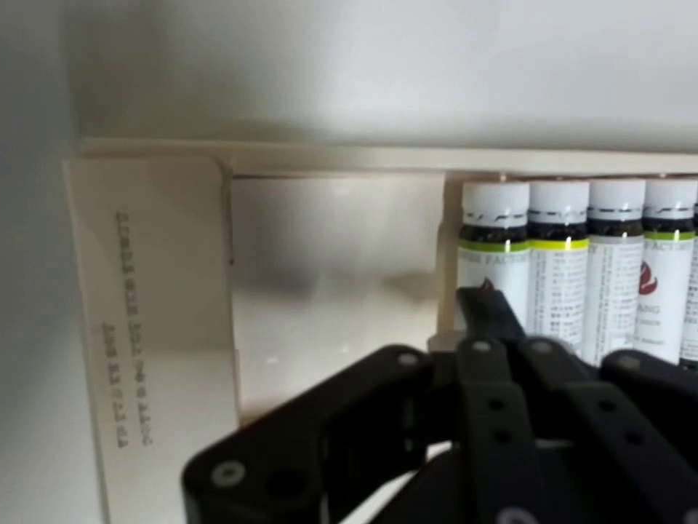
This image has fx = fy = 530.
The distance between the lens and the point at (543, 253) is 0.19 metres.
The point at (536, 107) lies at a distance from the point at (604, 221) of about 0.05 metres.
Weighing the point at (536, 107) against the point at (155, 103) for camera distance, the nearer is the point at (155, 103).
The scene depth at the point at (604, 221) is 0.19 metres.
